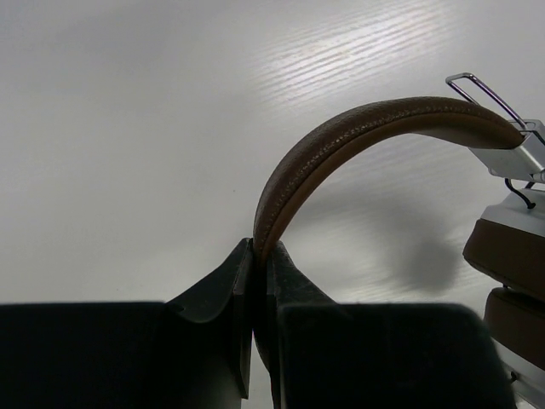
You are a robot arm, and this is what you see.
The point at (527, 214) or the headband seen at (341, 136): which one is nearer the camera? the headband seen at (341, 136)
Is the point at (399, 360) further away from the camera than the point at (100, 102)? Return a boolean. false
Distance, the point at (1, 167) to the point at (390, 33)? No need to be exact. Don't use digits. thirty-two centimetres
What distance is the point at (67, 99) from the camera at? No need to be exact. Don't use digits. twenty-six centimetres
How far is the point at (341, 241) from me, looking through this camera? No need to be exact. Don't use digits. twenty-six centimetres
Estimate the camera's range to the point at (1, 167). No need to be exact. Don't use digits. twenty-six centimetres
